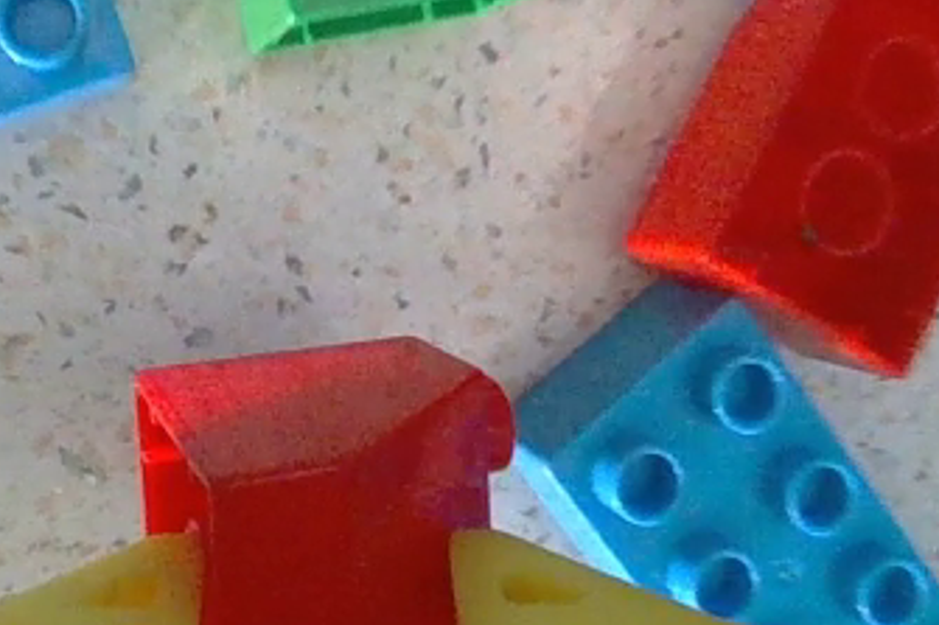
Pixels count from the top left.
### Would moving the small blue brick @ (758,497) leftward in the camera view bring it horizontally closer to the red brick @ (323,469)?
yes

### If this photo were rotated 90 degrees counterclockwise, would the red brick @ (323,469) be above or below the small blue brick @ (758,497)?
below

